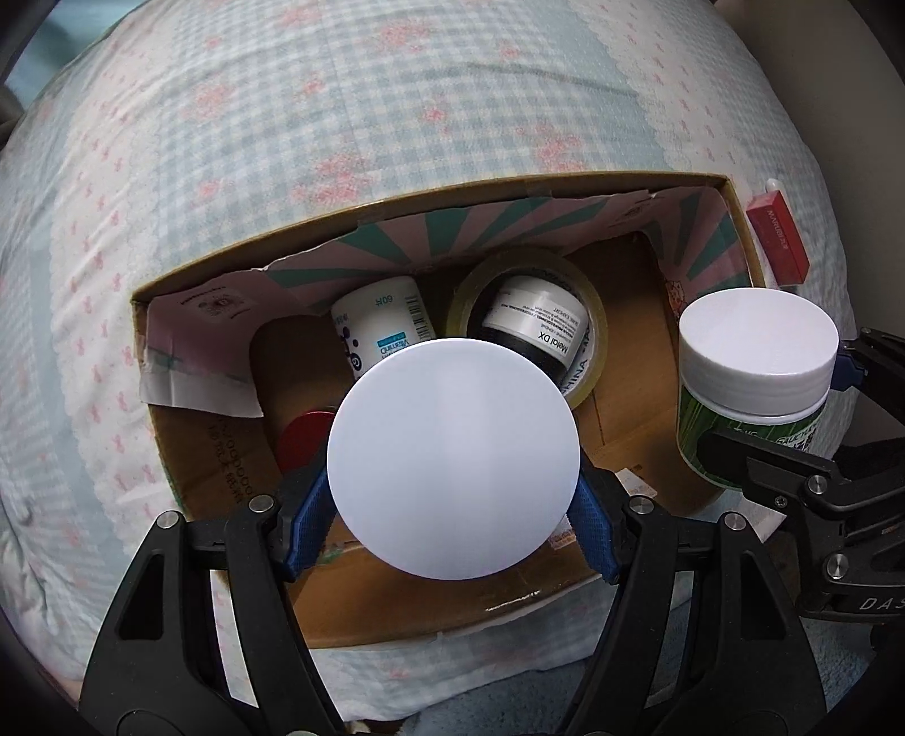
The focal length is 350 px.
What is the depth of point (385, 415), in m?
0.08
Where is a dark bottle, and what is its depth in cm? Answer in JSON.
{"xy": [535, 328], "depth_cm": 17.1}
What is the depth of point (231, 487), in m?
0.14
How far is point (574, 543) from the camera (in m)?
0.14
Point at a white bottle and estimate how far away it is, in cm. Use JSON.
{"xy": [384, 328], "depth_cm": 16.4}
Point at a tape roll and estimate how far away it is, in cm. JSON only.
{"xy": [594, 316], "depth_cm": 19.0}
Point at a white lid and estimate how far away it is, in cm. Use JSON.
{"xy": [452, 459], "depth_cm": 8.4}
